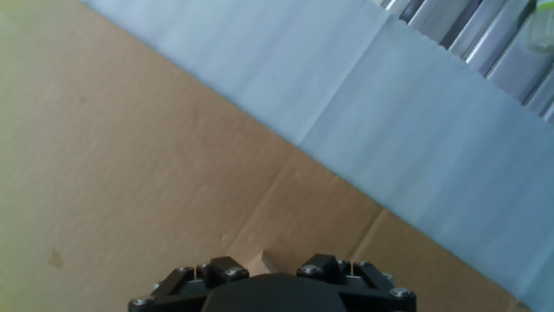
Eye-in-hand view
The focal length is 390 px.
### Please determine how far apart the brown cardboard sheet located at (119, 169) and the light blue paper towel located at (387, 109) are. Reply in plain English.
It comes to 22.4 cm.

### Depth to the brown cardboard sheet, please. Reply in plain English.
Looks like 31.9 cm.

